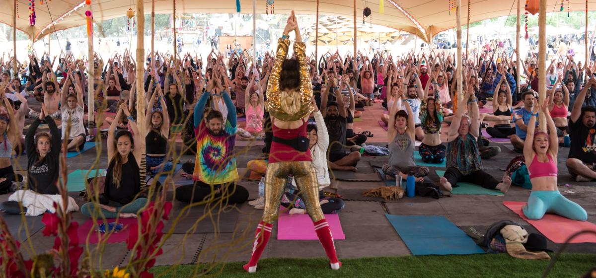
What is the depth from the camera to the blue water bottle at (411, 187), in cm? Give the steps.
Edge pixels: (410, 175), (410, 197)
Real size across the view ≈ 23.1 cm
Apparent size = 197 − 175 = 22 px
Focal length ≈ 540 px
Distance = focal length × real size / apparent size = 540 × 23.1 / 22 = 567.0 cm
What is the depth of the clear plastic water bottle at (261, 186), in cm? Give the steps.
Edge pixels: (261, 176), (261, 197)
Real size across the view ≈ 21.1 cm
Apparent size = 197 − 176 = 21 px
Distance = focal length × real size / apparent size = 540 × 21.1 / 21 = 542.6 cm
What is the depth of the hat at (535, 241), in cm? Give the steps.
Edge pixels: (523, 244), (547, 244)
Real size across the view ≈ 17.7 cm
Apparent size = 547 − 523 = 24 px
Distance = focal length × real size / apparent size = 540 × 17.7 / 24 = 398.2 cm
